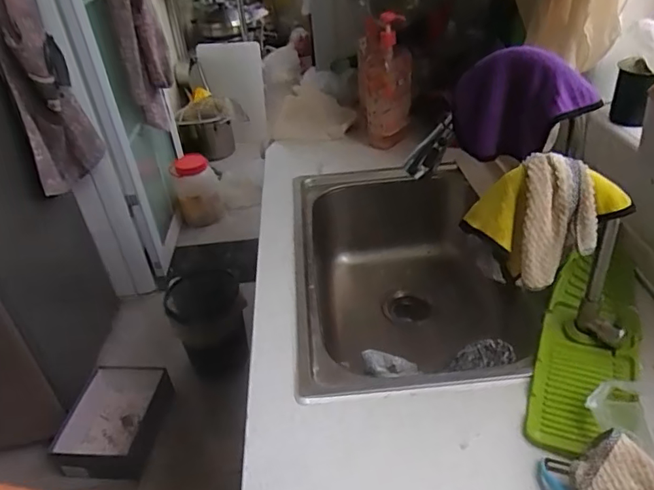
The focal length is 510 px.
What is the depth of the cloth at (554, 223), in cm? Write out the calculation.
Endpoints: (511, 277), (618, 185)
True span ≈ 15.5 cm
Span in the image = sqrt((618 - 511)^2 + (277 - 185)^2) = 141 px
Distance = focal length * true span / span in the image = 510 * 15.5 / 141 = 56.1 cm
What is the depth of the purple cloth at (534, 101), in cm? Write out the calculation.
Endpoints: (459, 147), (569, 65)
True span ≈ 17.5 cm
Span in the image = sqrt((569 - 459)^2 + (147 - 65)^2) = 137 px
Distance = focal length * true span / span in the image = 510 * 17.5 / 137 = 65.1 cm
